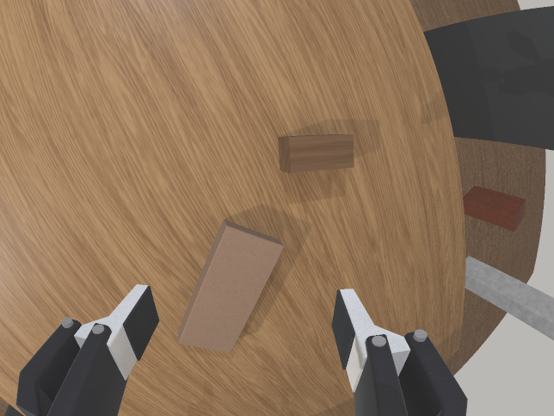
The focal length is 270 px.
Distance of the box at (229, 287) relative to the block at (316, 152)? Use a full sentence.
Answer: distance from the block at (316, 152) to the box at (229, 287) is roughly 155 mm
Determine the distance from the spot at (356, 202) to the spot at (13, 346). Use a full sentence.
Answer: The estimated distance from the spot at (13, 346) to the spot at (356, 202) is 493 mm.
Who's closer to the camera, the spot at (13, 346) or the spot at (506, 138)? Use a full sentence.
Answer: Checking the spot at (13, 346) against the spot at (506, 138), the one with less depth is the spot at (13, 346).
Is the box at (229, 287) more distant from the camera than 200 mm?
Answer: Yep
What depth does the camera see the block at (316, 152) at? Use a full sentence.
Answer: From the lens, the block at (316, 152) is about 246 mm away.
